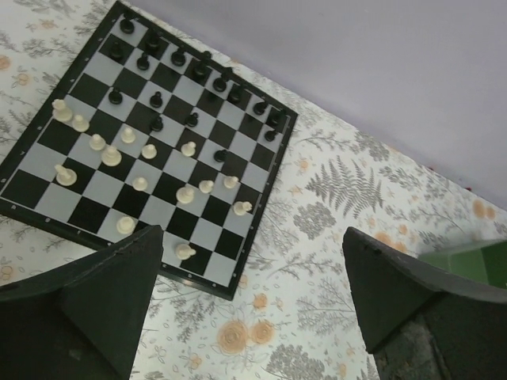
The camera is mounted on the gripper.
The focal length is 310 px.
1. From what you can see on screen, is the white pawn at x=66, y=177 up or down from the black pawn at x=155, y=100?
Down
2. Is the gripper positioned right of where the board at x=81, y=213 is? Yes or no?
Yes
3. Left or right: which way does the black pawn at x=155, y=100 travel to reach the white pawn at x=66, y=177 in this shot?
Left
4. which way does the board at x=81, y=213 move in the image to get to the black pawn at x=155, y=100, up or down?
Up
